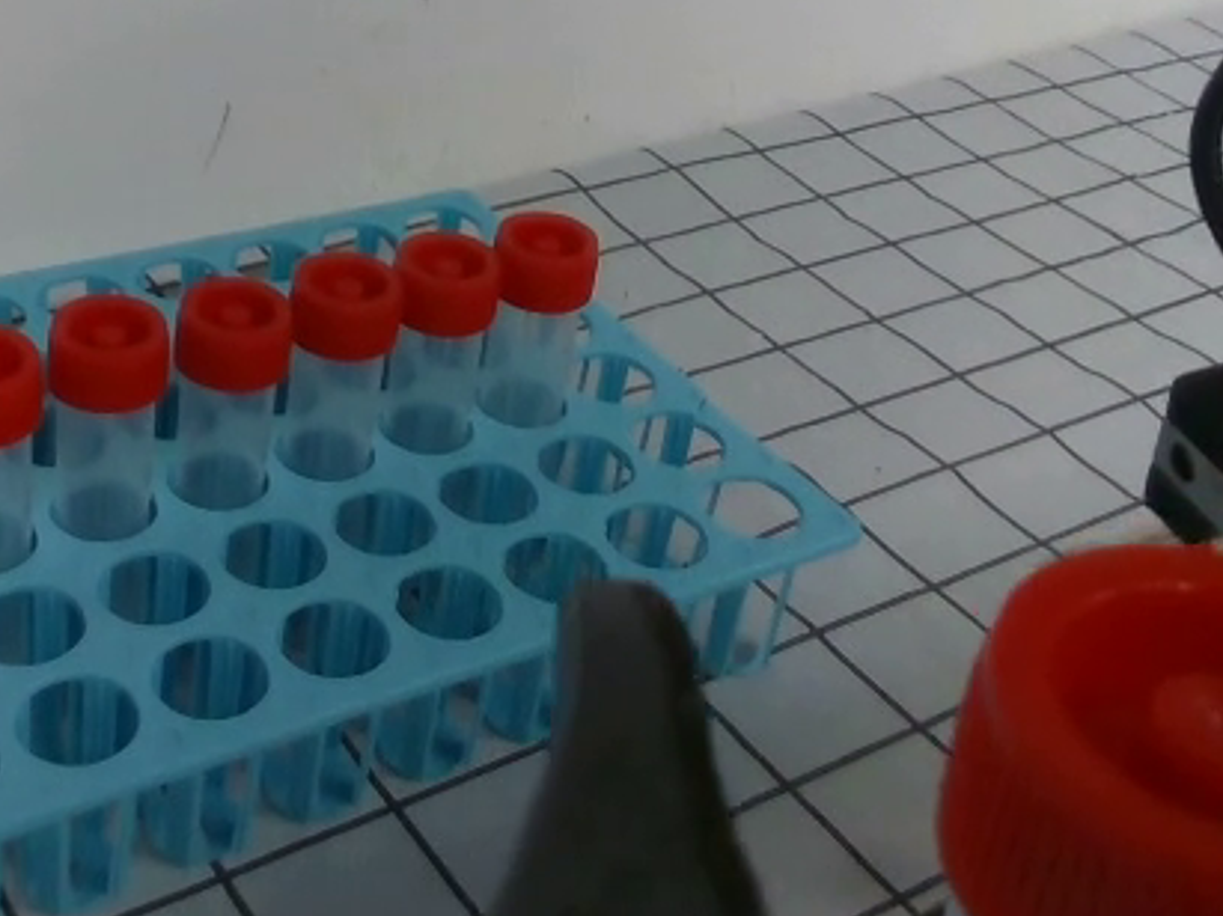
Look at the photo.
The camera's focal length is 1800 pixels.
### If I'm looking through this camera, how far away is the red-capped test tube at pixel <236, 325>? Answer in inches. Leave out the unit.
17.6

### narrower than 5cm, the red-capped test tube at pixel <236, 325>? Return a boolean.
True

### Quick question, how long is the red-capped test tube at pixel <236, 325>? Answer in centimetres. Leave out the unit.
6.0

